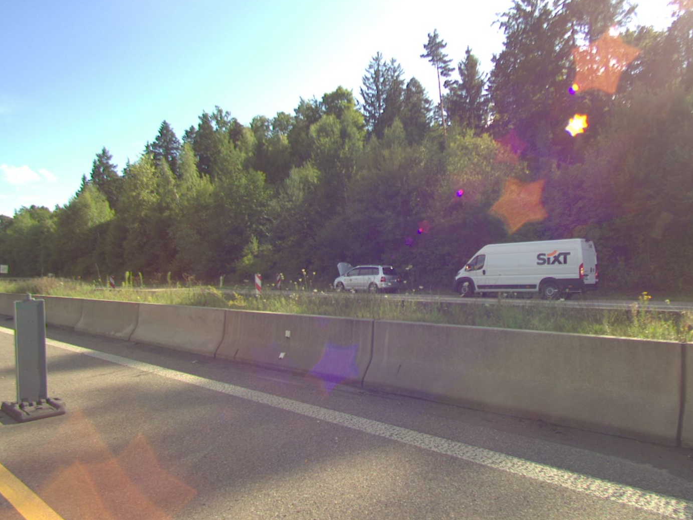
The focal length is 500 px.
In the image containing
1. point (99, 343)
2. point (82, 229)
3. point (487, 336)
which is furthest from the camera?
point (82, 229)

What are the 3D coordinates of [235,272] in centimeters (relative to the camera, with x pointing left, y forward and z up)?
(1092, 4987, -116)

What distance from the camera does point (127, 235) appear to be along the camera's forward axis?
6418cm

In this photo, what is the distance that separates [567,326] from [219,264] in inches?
1848

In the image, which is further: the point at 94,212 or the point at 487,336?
the point at 94,212

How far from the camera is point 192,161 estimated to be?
55.4 meters

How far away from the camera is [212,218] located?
164ft

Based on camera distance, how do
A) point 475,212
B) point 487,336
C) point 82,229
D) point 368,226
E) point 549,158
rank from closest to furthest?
point 487,336
point 475,212
point 368,226
point 549,158
point 82,229

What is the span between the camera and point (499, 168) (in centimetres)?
2904

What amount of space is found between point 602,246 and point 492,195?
6.29 m

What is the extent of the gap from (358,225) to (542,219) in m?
14.0

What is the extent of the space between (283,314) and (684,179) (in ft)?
72.3

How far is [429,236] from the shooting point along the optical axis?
31665mm

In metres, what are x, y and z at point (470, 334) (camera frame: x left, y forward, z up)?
(-1.38, 5.49, -0.80)

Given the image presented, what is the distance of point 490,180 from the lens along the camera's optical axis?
29.7 metres

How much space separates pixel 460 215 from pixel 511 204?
2874mm

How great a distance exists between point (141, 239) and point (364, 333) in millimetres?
60788

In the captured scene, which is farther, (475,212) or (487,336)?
(475,212)

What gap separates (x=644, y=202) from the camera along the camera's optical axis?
2323 cm

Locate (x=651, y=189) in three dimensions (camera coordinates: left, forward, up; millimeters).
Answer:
(-14216, 22789, 3199)

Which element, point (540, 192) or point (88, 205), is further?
point (88, 205)

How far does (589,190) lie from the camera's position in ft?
79.0

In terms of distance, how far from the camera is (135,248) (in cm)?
6317
